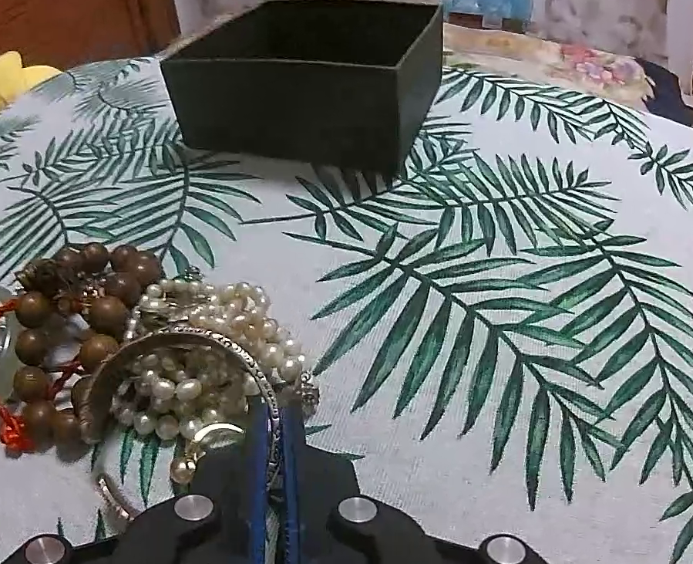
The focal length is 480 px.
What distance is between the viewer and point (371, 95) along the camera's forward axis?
19.8cm

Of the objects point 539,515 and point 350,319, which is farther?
point 350,319

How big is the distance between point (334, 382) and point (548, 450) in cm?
7.3

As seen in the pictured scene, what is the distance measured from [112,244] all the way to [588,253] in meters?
0.217

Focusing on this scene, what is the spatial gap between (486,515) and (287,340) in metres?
0.084

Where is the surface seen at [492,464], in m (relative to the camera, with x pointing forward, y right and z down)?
(0.130, 0.045, 0.053)

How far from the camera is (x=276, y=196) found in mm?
222

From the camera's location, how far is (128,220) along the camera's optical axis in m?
0.217

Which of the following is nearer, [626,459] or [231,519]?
[231,519]

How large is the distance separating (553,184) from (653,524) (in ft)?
0.543

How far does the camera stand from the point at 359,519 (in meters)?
0.075

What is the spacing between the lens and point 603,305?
0.555ft

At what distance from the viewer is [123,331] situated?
147 millimetres

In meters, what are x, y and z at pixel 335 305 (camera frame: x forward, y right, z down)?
(0.174, -0.004, 0.009)

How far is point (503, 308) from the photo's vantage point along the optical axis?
0.559 feet

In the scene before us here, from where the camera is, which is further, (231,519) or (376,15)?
(376,15)

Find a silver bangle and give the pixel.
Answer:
[112,370]

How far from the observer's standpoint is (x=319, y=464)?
0.310ft
